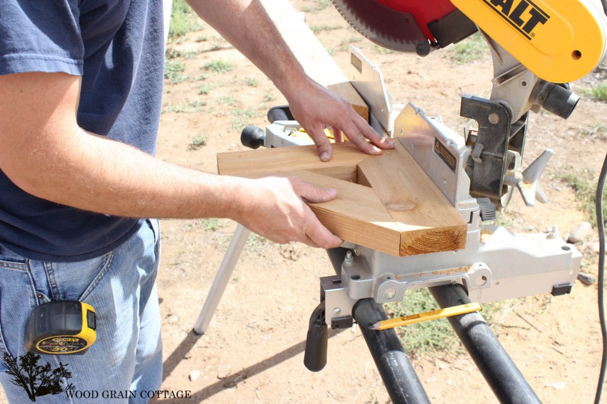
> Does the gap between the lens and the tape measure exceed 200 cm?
No.
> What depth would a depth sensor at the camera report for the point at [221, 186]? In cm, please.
It's roughly 107.4 cm from the lens.
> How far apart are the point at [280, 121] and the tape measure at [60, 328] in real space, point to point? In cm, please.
approx 52.4 cm
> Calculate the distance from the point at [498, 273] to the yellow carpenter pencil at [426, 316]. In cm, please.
Estimated: 13.5 cm.
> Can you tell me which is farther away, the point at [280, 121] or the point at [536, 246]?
It's the point at [280, 121].
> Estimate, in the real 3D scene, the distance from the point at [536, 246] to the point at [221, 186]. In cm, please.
~43.7 cm
